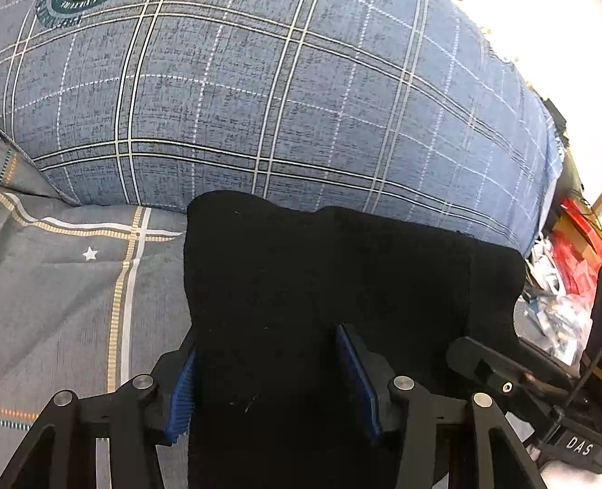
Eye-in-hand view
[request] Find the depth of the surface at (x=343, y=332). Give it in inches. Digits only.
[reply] 4.4
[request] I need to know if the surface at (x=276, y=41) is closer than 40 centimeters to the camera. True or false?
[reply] true
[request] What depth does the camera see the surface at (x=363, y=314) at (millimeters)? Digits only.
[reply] 126
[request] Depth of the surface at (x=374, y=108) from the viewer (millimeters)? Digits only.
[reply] 318
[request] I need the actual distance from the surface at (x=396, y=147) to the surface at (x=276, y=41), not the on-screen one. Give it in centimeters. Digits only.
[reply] 20.4
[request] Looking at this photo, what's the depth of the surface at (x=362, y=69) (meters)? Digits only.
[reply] 0.289
